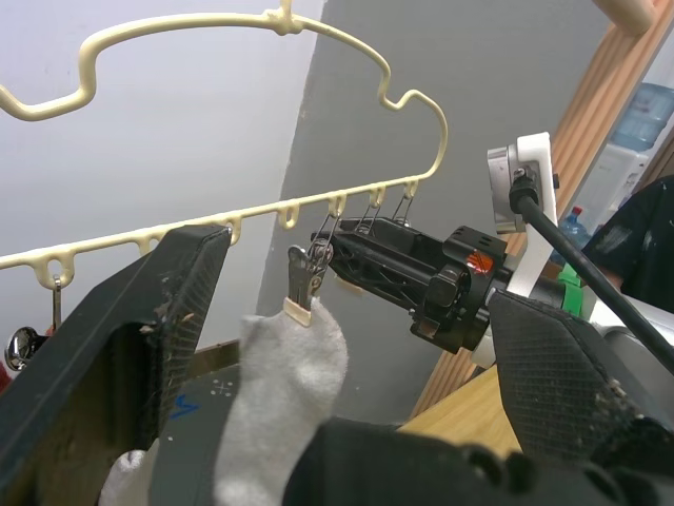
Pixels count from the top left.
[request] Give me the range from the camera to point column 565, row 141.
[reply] About 41.1 cm.
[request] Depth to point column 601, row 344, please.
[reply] It's roughly 7.4 cm from the lens.
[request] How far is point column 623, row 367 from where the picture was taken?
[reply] 6.9 cm, roughly.
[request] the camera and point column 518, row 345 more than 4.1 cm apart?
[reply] yes
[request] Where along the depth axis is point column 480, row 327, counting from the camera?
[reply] About 19.7 cm.
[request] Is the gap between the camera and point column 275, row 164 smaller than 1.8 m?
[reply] yes
